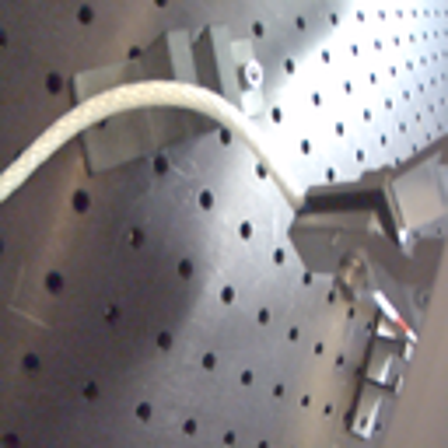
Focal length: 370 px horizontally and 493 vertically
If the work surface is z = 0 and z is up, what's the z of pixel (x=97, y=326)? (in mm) 0 millimetres
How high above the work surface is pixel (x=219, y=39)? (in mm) 27 millimetres
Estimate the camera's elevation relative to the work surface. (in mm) 135 millimetres
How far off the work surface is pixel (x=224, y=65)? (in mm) 28 millimetres
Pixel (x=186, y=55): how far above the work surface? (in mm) 28 millimetres
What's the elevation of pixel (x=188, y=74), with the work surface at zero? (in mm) 28 millimetres
